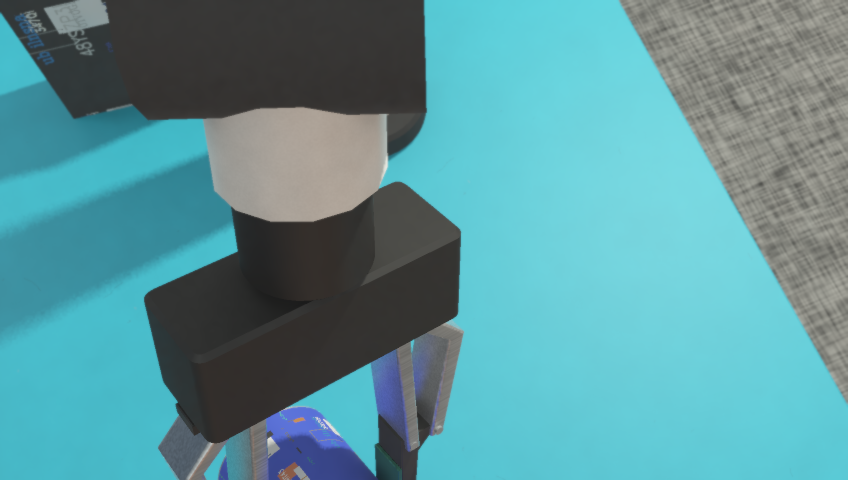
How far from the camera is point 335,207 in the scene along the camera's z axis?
13.63 inches

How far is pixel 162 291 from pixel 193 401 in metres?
0.042

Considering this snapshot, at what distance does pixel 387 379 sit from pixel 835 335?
1.231 meters

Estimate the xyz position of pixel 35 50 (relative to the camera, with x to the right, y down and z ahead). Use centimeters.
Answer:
(-32.3, -15.7, 86.4)

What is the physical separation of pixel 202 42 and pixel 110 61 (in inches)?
25.89

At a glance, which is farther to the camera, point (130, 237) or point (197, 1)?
point (130, 237)

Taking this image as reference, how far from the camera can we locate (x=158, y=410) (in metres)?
0.873

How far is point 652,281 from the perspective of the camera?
909 mm

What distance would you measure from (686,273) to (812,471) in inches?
7.57

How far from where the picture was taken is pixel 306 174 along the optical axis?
0.333m

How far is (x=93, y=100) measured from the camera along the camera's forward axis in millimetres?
953

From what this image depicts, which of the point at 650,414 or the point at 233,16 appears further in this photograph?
the point at 650,414

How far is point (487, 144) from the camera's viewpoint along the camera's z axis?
0.959 metres

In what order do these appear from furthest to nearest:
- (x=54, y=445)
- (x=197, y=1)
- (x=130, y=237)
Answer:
(x=130, y=237)
(x=54, y=445)
(x=197, y=1)

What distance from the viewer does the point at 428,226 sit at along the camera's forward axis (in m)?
0.412

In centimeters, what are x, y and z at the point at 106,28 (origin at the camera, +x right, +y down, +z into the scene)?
(-26.3, -17.5, 86.2)

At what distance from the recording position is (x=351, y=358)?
16.12 inches

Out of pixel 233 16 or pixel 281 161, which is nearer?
pixel 233 16

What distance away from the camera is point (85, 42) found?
872 millimetres

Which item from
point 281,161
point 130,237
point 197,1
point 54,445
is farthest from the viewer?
point 130,237

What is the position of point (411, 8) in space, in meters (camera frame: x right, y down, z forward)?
(-0.003, -0.064, 0.287)

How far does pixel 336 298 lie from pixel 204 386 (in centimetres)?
5.7

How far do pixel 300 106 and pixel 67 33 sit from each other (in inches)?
24.05
